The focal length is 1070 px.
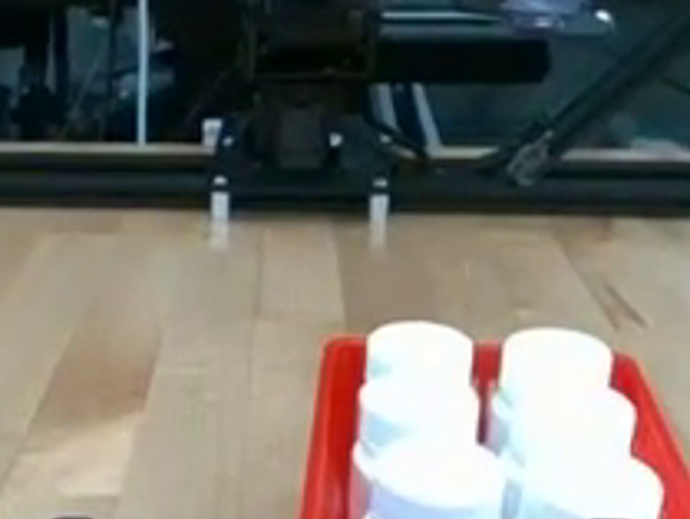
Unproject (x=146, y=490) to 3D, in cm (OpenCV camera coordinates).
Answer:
(-7.8, 9.0, 40.7)

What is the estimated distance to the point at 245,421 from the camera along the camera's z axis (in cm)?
46.6

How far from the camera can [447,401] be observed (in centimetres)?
34.9

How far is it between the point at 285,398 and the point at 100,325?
12.8cm

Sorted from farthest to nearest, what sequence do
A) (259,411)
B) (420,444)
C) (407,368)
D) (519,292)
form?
1. (519,292)
2. (259,411)
3. (407,368)
4. (420,444)

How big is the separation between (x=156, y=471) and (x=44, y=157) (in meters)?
0.449

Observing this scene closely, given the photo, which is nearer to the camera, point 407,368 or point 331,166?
point 407,368

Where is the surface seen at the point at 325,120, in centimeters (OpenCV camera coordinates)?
(-1.7, -9.2, 74.3)

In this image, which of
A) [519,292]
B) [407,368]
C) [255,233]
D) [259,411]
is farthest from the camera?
[255,233]

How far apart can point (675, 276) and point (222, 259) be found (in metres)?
0.275

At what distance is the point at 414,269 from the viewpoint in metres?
0.658

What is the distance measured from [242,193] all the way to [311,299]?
0.167 m

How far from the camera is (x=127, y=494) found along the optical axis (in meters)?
0.403

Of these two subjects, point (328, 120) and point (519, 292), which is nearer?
point (519, 292)

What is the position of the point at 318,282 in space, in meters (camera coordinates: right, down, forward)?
(-0.018, 0.015, 0.631)

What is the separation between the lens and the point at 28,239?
0.685m

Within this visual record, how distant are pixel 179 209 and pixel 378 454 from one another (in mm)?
447

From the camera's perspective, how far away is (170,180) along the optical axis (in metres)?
0.768

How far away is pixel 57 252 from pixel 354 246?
0.616 ft

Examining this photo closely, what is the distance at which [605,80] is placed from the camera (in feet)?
2.539

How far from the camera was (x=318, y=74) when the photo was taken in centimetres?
72.2

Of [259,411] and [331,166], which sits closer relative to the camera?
[259,411]

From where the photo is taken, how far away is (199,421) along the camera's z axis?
46.4 centimetres
